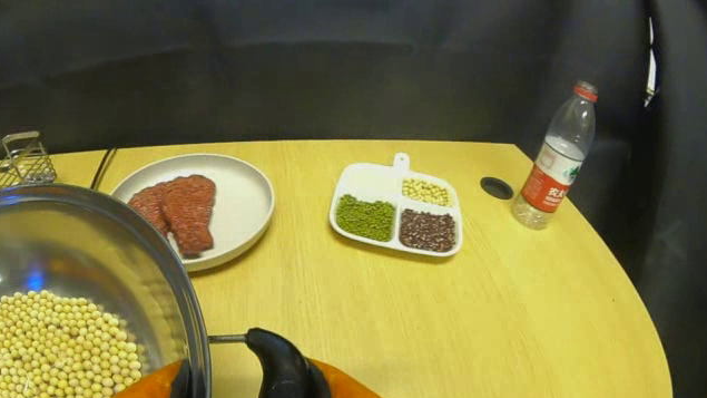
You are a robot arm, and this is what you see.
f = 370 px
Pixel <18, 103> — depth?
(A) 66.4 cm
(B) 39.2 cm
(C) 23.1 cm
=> (B)
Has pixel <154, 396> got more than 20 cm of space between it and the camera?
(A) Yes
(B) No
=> (B)
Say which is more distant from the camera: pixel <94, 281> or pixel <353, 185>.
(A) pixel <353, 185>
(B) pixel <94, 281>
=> (A)
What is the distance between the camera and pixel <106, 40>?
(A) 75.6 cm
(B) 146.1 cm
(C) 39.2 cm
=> (C)
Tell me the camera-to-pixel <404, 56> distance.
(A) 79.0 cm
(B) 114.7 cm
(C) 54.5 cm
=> (C)
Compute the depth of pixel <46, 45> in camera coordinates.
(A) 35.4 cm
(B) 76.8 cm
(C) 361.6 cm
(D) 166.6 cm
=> (A)
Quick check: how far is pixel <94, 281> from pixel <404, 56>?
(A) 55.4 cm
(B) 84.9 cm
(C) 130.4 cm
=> (A)
